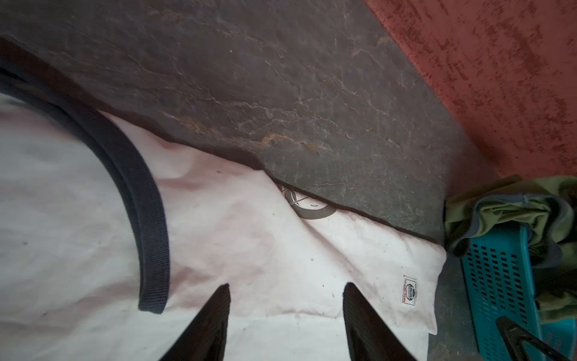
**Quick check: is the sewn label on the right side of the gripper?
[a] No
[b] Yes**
b

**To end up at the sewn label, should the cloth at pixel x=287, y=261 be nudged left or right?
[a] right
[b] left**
a

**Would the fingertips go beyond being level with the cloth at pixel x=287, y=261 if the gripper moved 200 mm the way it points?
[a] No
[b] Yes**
b

